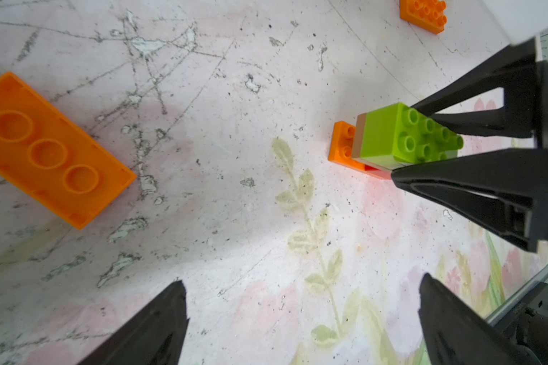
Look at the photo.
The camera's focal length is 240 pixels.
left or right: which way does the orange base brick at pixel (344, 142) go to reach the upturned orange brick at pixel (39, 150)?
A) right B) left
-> B
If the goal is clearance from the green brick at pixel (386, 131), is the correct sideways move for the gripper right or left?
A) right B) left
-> B
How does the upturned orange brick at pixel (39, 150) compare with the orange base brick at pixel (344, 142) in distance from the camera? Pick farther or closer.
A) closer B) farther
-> A
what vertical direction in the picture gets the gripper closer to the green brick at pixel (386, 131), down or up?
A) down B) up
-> B
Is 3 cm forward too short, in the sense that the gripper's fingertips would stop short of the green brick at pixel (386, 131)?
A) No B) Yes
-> B
